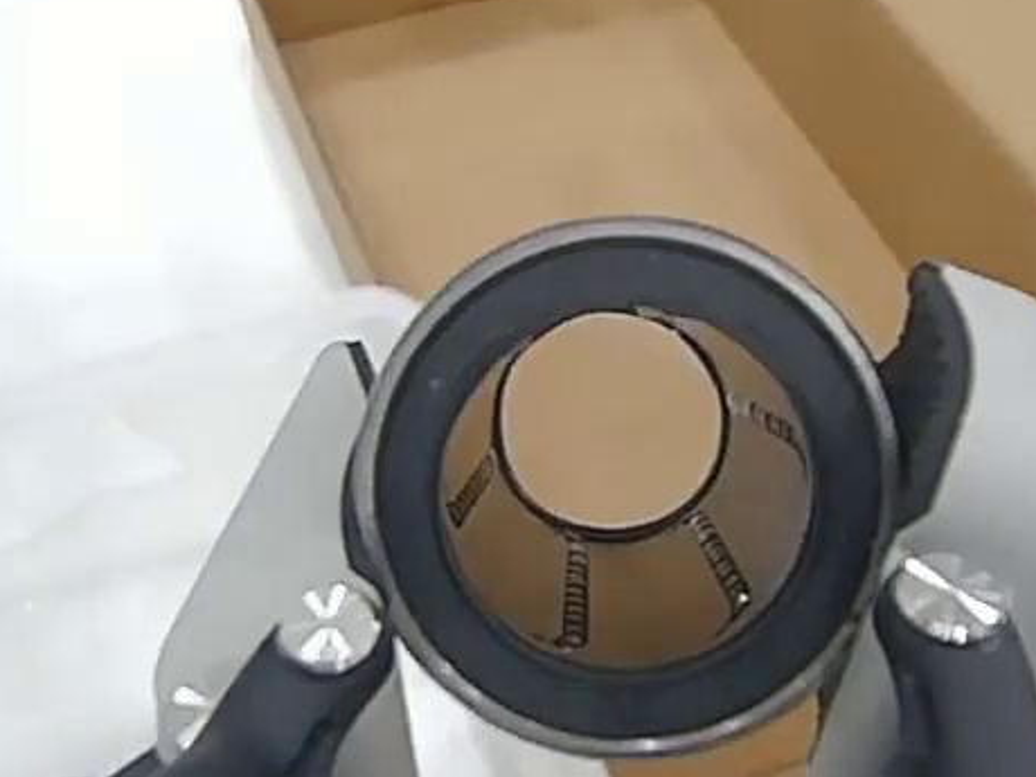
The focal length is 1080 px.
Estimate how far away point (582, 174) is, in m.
0.42
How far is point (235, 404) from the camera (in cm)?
28.2
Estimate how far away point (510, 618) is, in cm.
10.6
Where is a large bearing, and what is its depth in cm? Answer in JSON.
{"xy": [681, 674], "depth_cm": 10.3}
